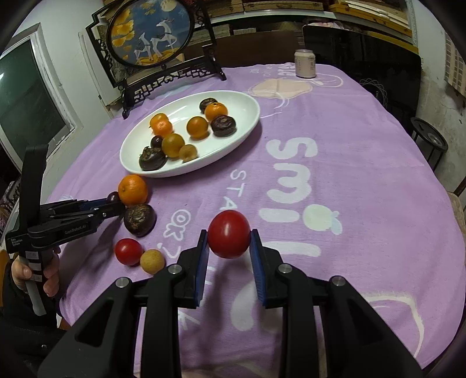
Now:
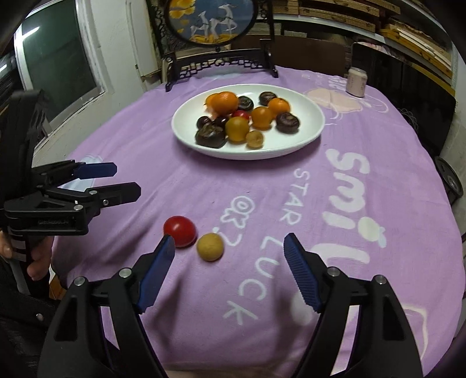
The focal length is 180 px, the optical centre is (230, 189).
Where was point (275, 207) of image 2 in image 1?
[209, 215]
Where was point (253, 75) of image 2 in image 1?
[202, 83]
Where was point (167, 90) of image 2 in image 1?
[124, 118]
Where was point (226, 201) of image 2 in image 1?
[167, 217]
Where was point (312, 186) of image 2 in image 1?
[248, 184]
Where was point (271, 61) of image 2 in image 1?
[217, 65]
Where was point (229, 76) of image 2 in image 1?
[180, 90]
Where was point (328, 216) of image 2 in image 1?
[266, 212]
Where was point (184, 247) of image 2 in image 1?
[135, 265]
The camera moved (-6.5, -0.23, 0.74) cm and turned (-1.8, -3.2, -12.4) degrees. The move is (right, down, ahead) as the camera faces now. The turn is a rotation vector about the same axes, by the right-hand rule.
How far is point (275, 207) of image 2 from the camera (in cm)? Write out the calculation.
In image 1: (209, 215)
Lens distortion: small
Corrected for the turn = (209, 215) rotated by (1.8, 3.2, 12.4) degrees = (215, 205)
Shift in x = 215 - 275 = -60 px
Pixels from centre = 215 - 230 = -15 px
Depth = (focal length * move right - pixels from centre * move ahead) / shift = (180 * (-6.5) - (-15) * 0.74) / (-60) = (-1170 - (-11.1)) / (-60) = -1158.9 / (-60) = 19.3 cm
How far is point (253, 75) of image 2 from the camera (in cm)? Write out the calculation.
In image 1: (202, 83)
Lens distortion: too large to triangulate
Depth by eye: about 53.9 cm
